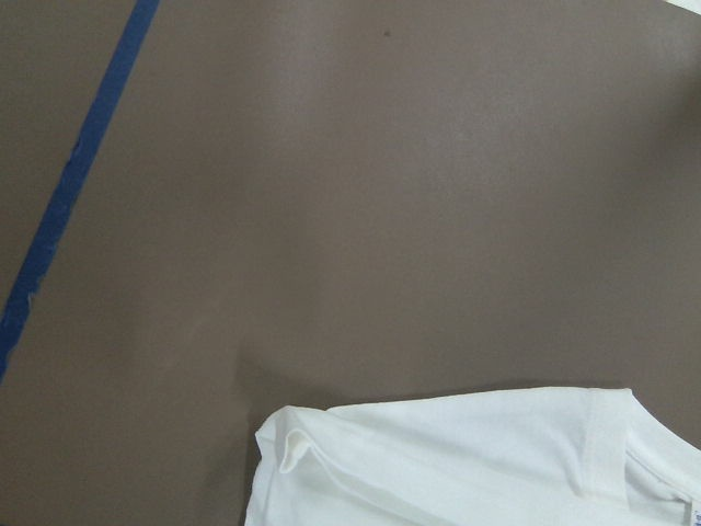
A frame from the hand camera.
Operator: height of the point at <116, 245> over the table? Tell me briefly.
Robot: It's 0.0 cm up.
